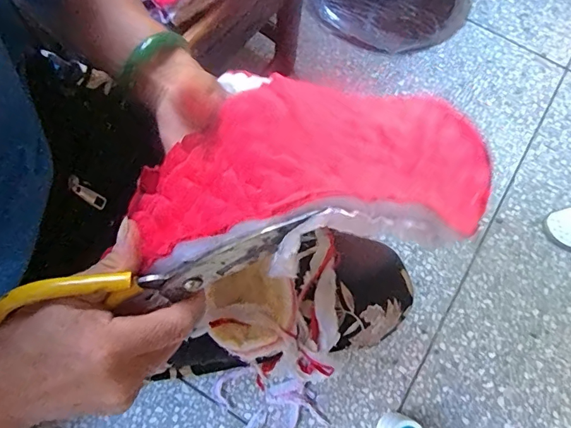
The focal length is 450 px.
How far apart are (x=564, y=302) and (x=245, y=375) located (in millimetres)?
639

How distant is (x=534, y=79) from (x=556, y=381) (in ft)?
2.20

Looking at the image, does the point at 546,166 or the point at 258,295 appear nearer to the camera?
the point at 258,295

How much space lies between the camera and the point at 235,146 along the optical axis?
280 millimetres

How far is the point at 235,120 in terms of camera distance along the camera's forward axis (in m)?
0.29

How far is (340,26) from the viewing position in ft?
3.43

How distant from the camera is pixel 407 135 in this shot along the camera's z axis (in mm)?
323

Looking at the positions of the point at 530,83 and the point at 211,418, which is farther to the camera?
the point at 530,83

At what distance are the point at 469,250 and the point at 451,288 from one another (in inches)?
3.48

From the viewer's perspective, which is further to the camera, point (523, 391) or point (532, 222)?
point (532, 222)

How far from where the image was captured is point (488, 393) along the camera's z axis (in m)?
0.82

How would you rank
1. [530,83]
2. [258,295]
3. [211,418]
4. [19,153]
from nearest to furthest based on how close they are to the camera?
1. [19,153]
2. [258,295]
3. [211,418]
4. [530,83]

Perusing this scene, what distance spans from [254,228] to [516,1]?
121.3 centimetres

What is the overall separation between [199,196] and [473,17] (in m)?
1.09

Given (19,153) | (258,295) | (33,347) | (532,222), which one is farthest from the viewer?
(532,222)

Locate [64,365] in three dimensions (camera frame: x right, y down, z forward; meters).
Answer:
(-0.113, 0.078, 0.226)

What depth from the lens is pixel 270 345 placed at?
380 millimetres

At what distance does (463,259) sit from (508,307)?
0.12 meters

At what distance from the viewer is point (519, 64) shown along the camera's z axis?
3.516 feet

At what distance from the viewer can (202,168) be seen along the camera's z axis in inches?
11.52

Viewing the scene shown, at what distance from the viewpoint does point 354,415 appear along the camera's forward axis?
2.638 feet

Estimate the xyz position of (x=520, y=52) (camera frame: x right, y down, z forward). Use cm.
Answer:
(56.7, -39.0, 108.5)

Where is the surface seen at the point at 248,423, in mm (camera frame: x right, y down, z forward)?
(-66, 374, 795)
